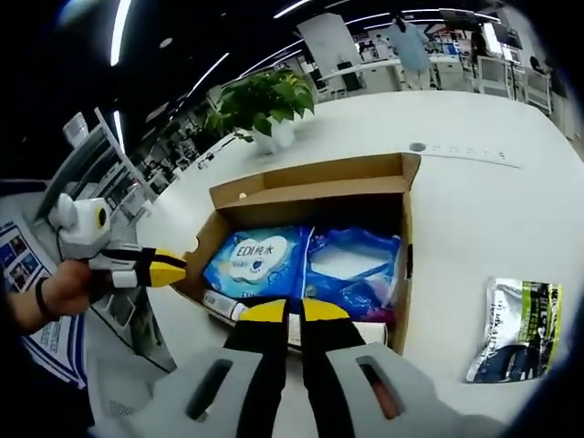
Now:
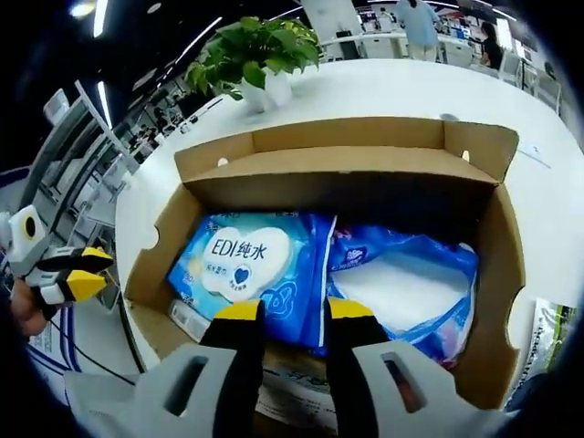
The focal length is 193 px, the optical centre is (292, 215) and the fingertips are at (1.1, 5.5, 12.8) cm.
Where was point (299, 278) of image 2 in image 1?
[292, 262]
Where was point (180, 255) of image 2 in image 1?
[212, 259]
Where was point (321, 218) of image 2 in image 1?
[305, 228]
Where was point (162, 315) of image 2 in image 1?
[196, 301]
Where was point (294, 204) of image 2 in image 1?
[291, 220]
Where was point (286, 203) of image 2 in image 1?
[286, 220]
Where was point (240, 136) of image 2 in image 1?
[255, 176]
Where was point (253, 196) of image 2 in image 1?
[264, 217]
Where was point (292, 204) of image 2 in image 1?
[289, 220]
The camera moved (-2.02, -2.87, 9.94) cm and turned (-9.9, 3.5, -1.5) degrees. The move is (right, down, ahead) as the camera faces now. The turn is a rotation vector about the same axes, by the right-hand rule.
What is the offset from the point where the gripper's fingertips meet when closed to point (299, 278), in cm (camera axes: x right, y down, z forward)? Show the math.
Same point in image 1: (292, 262)
Lens distortion: small
Without the rotation = (292, 262) rotated by (9.9, -3.5, 1.5) degrees = (280, 228)
Shift in y = 228 - 278 = -50 px
Pixels from centre = 228 - 215 = 13 px
Depth = (focal length × move down - pixels from centre × move ahead) / shift = (193 × (-2.87) - 13 × 9.94) / (-50) = (-553.91 - 129.22) / (-50) = -683.13 / (-50) = 13.7 cm
Right of the camera ≈ 0.5 cm
Down from the camera ≈ 4.7 cm
From the fingertips = (right, down, depth) - fingertips = (0.5, 4.7, 13.7) - (1.1, 5.5, 12.8) = (-0.6, -0.8, 0.9) cm
Between the fingers? maybe
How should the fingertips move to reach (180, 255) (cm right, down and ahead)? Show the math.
Same point in image 1: (212, 259)
Lens distortion: large, but it mostly cancels out here
Without the rotation = (212, 259) rotated by (9.9, -3.5, 1.5) degrees = (199, 223)
Shift in y = 223 - 255 = -32 px
Pixels from centre = 223 - 215 = 8 px
Depth = (focal length × move down - pixels from centre × move ahead) / shift = (193 × (-2.87) - 8 × 9.94) / (-32) = (-553.91 - 79.52) / (-32) = -633.43 / (-32) = 19.8 cm
Right of the camera ≈ -13.4 cm
Down from the camera ≈ 4.8 cm
From the fingertips = (right, down, depth) - fingertips = (-13.4, 4.8, 19.8) - (1.1, 5.5, 12.8) = (-14.5, -0.7, 7.0) cm
Between the fingers? no
